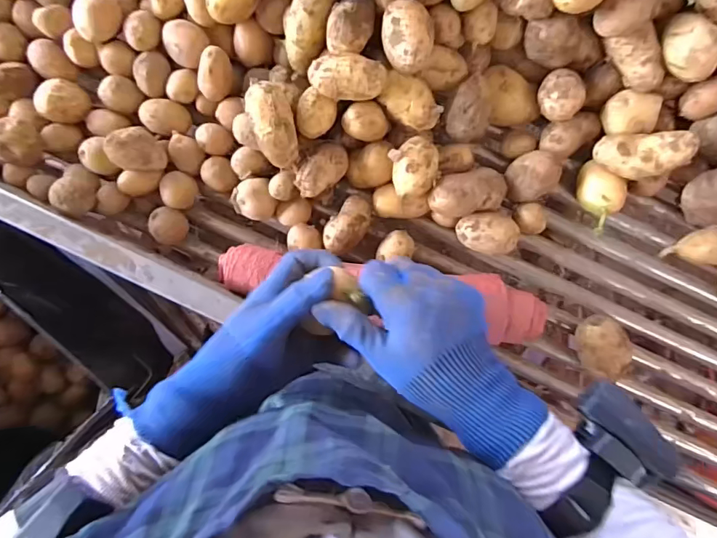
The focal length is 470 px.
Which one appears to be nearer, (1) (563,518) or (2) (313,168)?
(1) (563,518)

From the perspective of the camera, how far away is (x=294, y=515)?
0.739ft

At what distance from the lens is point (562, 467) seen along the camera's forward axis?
312 mm

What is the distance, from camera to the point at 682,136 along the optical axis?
1.382 ft

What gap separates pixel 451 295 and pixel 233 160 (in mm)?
258

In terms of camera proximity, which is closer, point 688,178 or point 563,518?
point 563,518

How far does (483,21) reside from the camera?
16.34 inches

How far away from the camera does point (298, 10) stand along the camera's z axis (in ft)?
1.337

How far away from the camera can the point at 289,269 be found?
1.230ft

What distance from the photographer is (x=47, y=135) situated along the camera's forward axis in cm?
46.3

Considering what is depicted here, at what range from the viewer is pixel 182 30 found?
1.442ft

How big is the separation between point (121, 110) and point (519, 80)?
0.391 metres

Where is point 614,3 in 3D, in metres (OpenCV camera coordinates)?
(0.214, -0.222, 0.393)

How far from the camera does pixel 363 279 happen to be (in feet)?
1.106

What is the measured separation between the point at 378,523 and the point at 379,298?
0.141 m

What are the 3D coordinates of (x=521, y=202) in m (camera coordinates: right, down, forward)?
(0.162, -0.066, 0.465)

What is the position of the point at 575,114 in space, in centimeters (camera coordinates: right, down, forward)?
(21.3, -15.2, 46.1)

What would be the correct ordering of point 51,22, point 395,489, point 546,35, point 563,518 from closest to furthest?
point 395,489 → point 563,518 → point 546,35 → point 51,22

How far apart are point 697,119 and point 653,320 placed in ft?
0.690

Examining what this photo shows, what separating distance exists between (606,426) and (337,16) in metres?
0.382

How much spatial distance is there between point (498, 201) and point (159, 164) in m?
0.328

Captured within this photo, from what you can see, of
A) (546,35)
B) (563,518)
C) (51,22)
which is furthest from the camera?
(51,22)

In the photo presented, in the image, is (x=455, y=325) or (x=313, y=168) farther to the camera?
(x=313, y=168)
